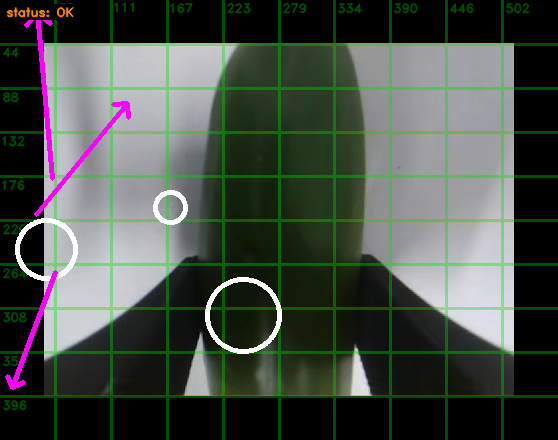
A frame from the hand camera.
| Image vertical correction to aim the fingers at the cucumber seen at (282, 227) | up |
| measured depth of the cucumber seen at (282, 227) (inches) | 3 |
